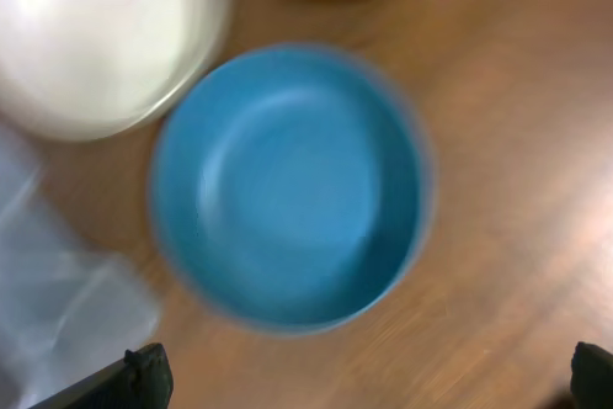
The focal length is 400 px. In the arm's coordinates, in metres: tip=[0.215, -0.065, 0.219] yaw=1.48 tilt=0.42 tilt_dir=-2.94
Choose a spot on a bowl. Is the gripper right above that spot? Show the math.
Bowl: at (293, 184)
Going straight down, the gripper lands at: (398, 261)
Error right in the picture ≈ -0.087 m
Error up in the picture ≈ 0.058 m
Picture right, in the arm's axes = (cos(yaw), sin(yaw)) = (cos(1.48), sin(1.48)) = (0.091, 0.996)
Picture up, in the arm's axes = (-sin(yaw), cos(yaw)) = (-0.996, 0.091)
Move = error right * picture right + error up * picture up = -0.087 * (0.091, 0.996) + 0.058 * (-0.996, 0.091) = (-0.066, -0.081) m
Goal = tip + move = (0.215, -0.065) + (-0.066, -0.081) = (0.149, -0.146) m
Length of the move = sqrt((-0.066)^2 + (-0.081)^2) = 0.104 m
Lined up (within 0.02 m)? 0.104 >= 0.02, so no
